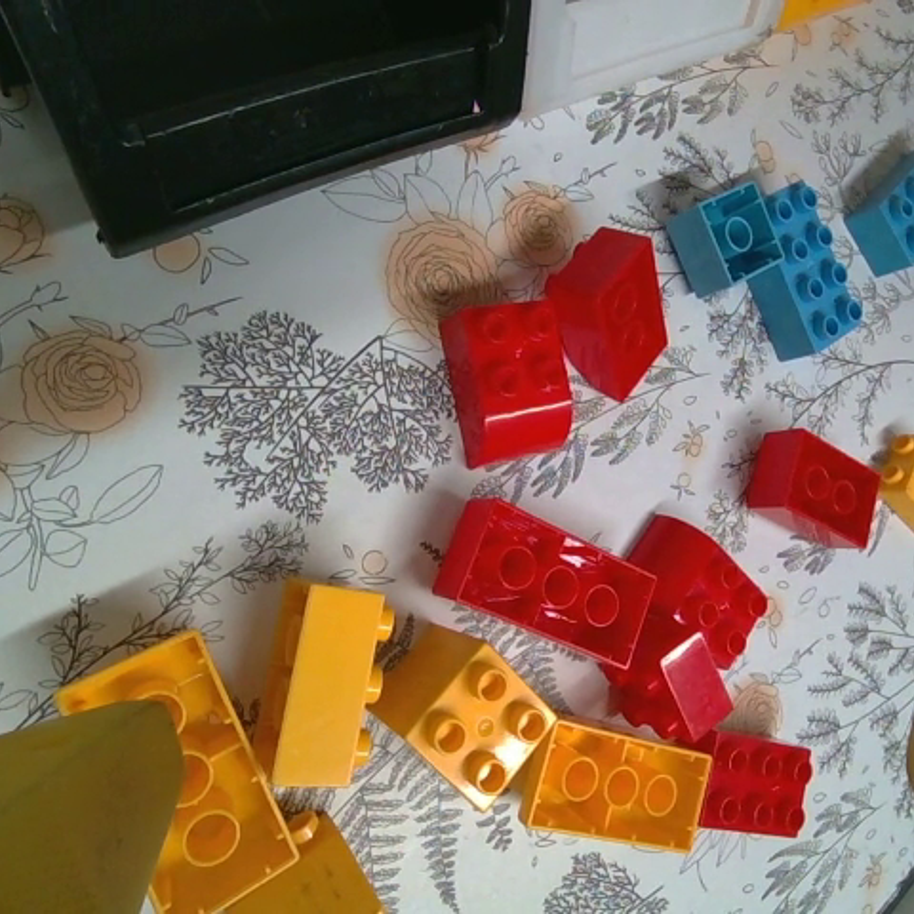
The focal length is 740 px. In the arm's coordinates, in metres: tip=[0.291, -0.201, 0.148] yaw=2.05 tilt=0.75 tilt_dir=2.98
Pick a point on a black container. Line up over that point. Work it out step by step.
Black container: pixel (259, 96)
Where the gripper would land: (346, 645)
Error right in the picture ≈ -0.027 m
Error up in the picture ≈ 0.127 m
Picture right, in the arm's axes = (cos(yaw), sin(yaw)) = (cos(2.05), sin(2.05)) = (-0.461, 0.887)
Picture up, in the arm's axes = (-sin(yaw), cos(yaw)) = (-0.887, -0.461)
Move = error right × picture right + error up × picture up = -0.027 × (-0.461, 0.887) + 0.127 × (-0.887, -0.461) = (-0.100, -0.082) m
Goal = tip + move = (0.291, -0.201) + (-0.100, -0.082) = (0.191, -0.283) m
Distance to move = √((-0.100)² + (-0.082)²) = 0.129 m
Lined up already (within 0.02 m)? 0.129 ≥ 0.02, so no
